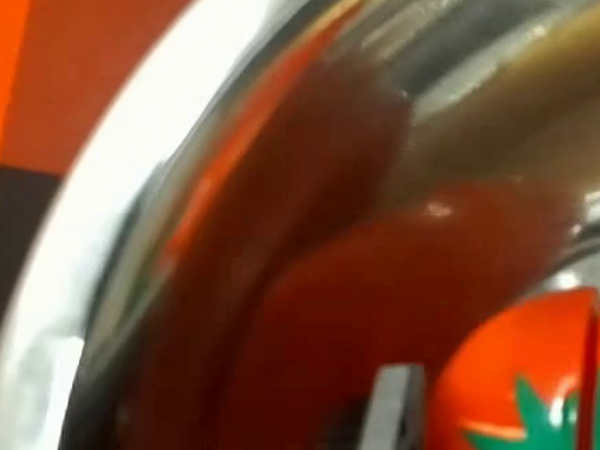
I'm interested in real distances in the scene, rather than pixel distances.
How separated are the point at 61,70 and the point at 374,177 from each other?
0.254 feet

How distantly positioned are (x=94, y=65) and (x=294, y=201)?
0.247 ft

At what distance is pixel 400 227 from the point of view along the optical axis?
156 mm

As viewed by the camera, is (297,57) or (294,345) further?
(294,345)

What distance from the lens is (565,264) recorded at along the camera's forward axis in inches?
6.94

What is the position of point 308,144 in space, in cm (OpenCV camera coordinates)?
(0.1, -1.0, 13.1)

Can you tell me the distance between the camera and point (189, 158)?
11.5 cm

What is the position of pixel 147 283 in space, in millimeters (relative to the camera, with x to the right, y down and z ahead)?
(-16, 7, 116)

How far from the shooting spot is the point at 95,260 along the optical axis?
4.44 inches

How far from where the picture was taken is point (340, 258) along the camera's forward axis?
0.150 m

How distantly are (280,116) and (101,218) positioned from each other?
0.079ft

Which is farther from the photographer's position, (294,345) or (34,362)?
(294,345)

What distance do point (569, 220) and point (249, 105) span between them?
7.8cm

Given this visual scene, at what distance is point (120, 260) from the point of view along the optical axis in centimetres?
11.3

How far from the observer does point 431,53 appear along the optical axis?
0.135m

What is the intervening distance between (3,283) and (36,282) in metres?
0.086

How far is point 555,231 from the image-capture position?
0.568 feet

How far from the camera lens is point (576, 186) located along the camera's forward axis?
6.62 inches

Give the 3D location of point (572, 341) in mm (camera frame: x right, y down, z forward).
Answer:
(41, 18, 145)

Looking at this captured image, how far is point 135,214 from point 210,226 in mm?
12
